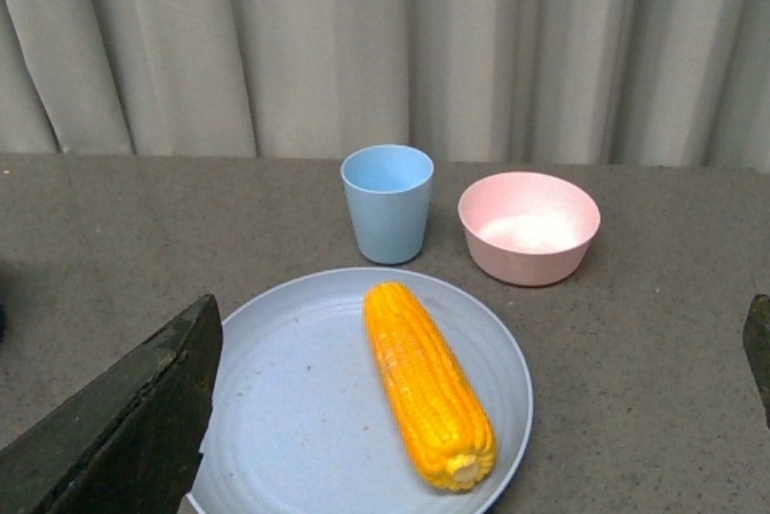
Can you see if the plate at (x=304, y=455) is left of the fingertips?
Yes.

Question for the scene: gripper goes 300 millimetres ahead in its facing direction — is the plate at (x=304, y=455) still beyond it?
No.

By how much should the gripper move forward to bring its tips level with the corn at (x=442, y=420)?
About 6.4 inches, forward only.

